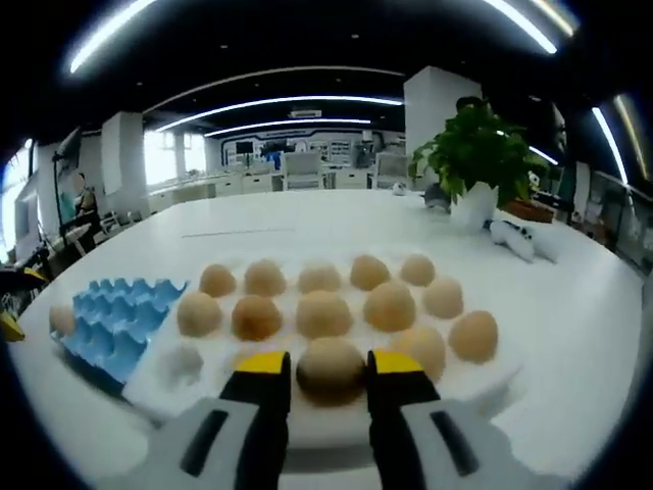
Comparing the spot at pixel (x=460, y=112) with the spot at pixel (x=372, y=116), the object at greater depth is the spot at pixel (x=372, y=116).
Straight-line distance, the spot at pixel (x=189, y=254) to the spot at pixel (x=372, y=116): 692 centimetres.
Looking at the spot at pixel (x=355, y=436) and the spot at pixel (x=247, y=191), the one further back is the spot at pixel (x=247, y=191).
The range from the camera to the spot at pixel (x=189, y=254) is 35 centimetres.
